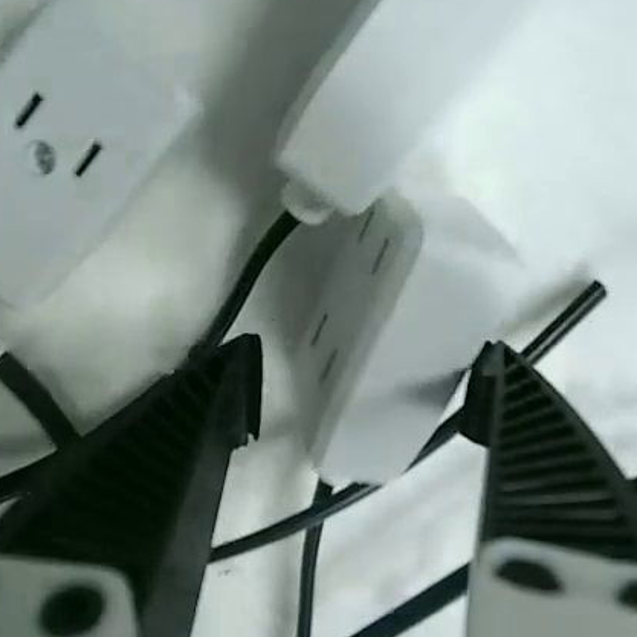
Whats the length of the white outlet block at (423, 283)
Roughly is fine. Around 5 cm.
How far is it from the white outlet block at (423, 283) over to the plug at (46, 153)? Roughly is fine. Around 7 cm.
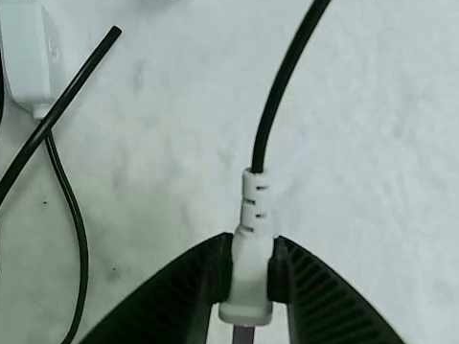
Whats the length of the plug at (28, 31)
Roughly is fine. Around 6 cm.
